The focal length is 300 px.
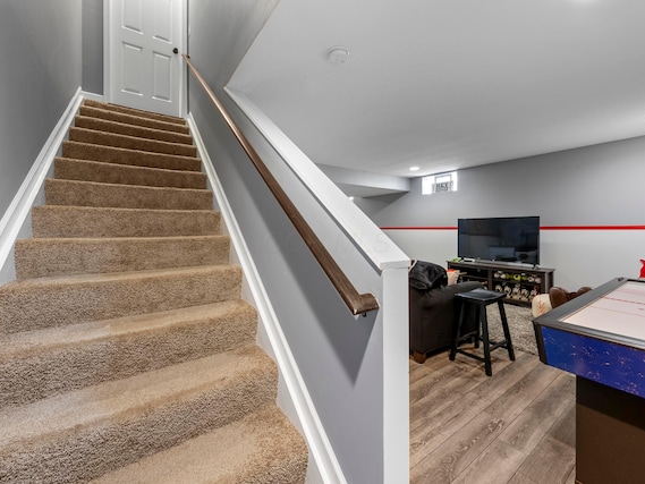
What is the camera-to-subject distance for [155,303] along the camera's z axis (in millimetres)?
1500

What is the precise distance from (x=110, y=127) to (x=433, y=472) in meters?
3.56

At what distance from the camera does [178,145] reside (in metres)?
2.77

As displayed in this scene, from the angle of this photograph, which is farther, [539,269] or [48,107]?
[539,269]

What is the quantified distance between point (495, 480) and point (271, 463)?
3.82 ft

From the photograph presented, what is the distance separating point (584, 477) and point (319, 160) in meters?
4.49

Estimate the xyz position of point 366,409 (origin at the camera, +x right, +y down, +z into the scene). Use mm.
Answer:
(143, 547, 965)

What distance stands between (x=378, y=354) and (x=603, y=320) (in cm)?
106

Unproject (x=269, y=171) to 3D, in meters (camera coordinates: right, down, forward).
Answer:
(-0.25, -0.33, 1.39)

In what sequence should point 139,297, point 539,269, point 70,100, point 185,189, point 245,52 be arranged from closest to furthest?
point 139,297 < point 245,52 < point 185,189 < point 70,100 < point 539,269

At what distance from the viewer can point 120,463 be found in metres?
1.00

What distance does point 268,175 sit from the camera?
1336 mm

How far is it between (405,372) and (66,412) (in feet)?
3.84

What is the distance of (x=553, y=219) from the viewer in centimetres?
450

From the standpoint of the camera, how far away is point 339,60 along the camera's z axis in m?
1.92

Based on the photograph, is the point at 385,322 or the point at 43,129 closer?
the point at 385,322

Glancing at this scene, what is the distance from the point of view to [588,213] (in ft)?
13.6

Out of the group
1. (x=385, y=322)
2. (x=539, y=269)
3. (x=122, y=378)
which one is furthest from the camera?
(x=539, y=269)

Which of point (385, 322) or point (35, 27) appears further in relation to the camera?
point (35, 27)

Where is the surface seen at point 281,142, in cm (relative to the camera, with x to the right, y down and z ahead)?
(-20, -50, 147)

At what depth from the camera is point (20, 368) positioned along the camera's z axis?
3.34ft

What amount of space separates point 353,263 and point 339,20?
1331 mm

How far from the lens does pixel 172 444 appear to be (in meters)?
1.09
